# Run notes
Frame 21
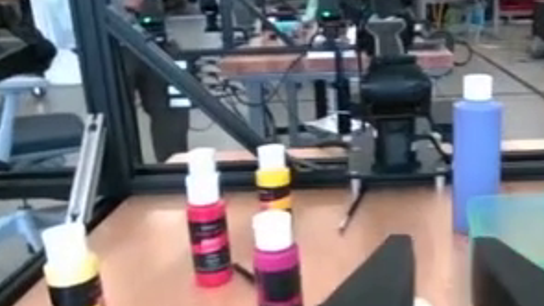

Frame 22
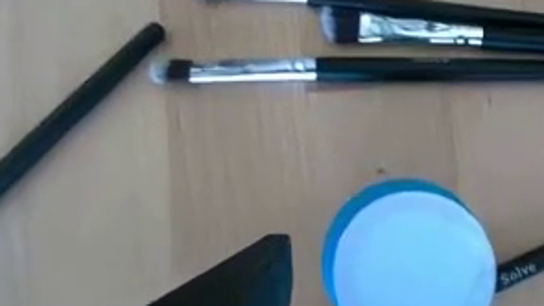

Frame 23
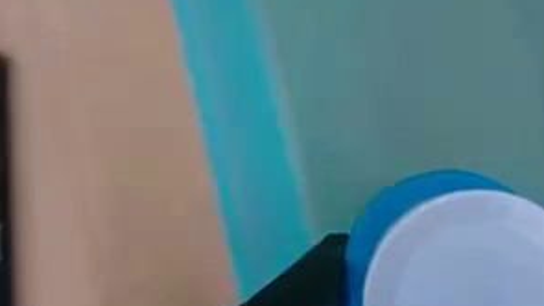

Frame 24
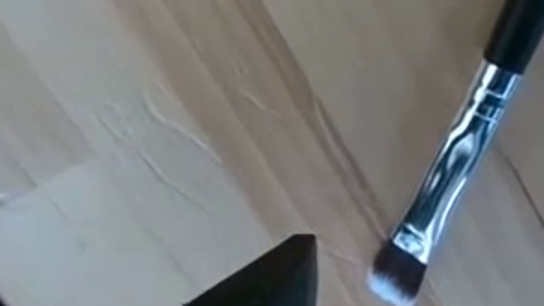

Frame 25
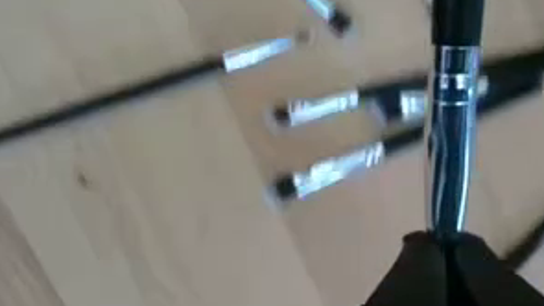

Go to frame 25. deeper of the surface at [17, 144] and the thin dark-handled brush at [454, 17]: The surface at [17, 144].
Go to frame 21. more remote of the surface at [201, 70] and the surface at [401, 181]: The surface at [201, 70].
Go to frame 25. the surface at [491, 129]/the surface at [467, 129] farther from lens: The surface at [491, 129].
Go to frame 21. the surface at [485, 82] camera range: 57.8 centimetres.
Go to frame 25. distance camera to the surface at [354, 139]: 26.2 centimetres.
